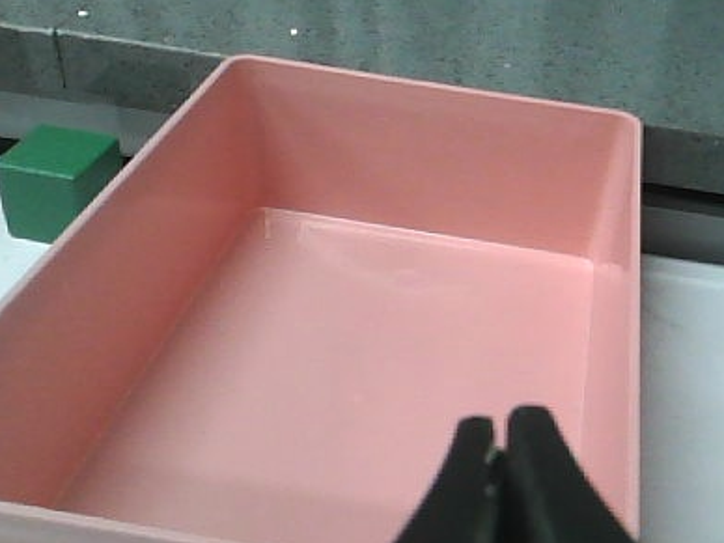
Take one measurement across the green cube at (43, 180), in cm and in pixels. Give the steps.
Actual span ≈ 6.7 cm
Endpoints: (6, 218), (91, 133)
Span in the image = sqrt((91 - 6)^2 + (218 - 133)^2) = 120 px
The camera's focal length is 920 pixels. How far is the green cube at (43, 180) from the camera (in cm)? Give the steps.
Distance = focal length * actual span / span in the image = 920 * 6.7 / 120 = 51.4 cm
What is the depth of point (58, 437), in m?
0.39
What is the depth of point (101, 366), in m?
0.41
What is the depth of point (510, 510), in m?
0.09
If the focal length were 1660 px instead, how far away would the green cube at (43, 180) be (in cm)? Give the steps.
Distance = focal length * actual span / span in the image = 1660 * 6.7 / 120 = 92.7 cm
